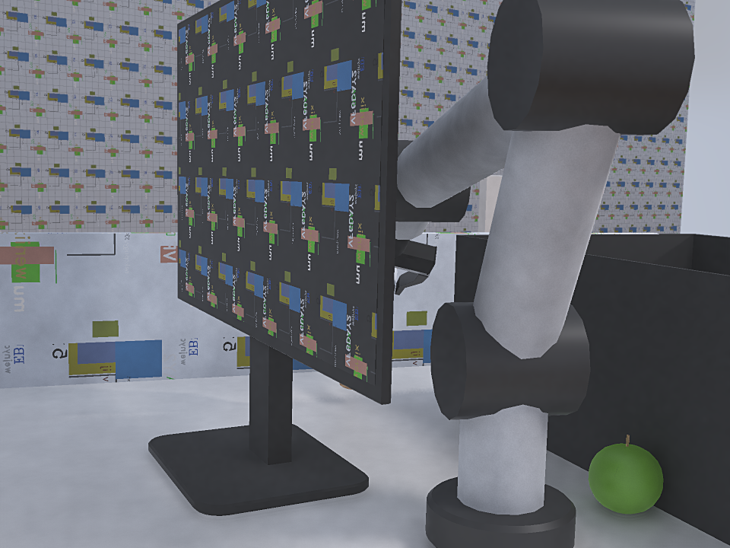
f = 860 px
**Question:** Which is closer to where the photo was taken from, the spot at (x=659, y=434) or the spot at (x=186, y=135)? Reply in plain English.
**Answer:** Looking at the spot at (x=659, y=434) and the spot at (x=186, y=135), the camera sits closer to the spot at (x=659, y=434).

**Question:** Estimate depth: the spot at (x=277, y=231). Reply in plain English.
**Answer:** From the viewpoint of this photo, the spot at (x=277, y=231) is 772 mm away.

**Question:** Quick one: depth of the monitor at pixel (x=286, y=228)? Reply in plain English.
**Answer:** From where the picture was taken, the monitor at pixel (x=286, y=228) is about 752 mm away.

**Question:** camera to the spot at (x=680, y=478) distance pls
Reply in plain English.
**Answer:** The estimated depth of the spot at (x=680, y=478) from the camera is 753 mm.

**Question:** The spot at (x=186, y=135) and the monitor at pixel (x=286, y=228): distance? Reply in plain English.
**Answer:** The real-world distance between the spot at (x=186, y=135) and the monitor at pixel (x=286, y=228) is approximately 335 mm.

